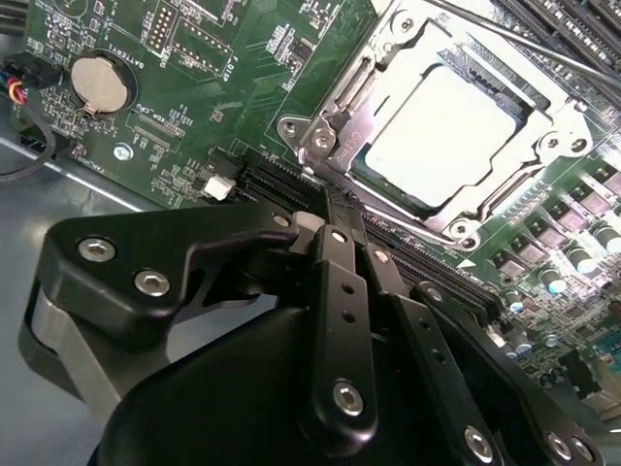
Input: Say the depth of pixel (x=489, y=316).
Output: Somewhere near 18.4 centimeters.
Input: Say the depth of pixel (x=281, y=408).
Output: Somewhere near 6.4 centimeters.
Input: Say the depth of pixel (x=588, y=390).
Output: Somewhere near 19.0 centimeters.
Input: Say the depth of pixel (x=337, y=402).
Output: Somewhere near 6.1 centimeters.
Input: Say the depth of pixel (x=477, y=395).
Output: Somewhere near 9.5 centimeters.
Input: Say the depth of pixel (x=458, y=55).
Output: Somewhere near 12.6 centimeters.
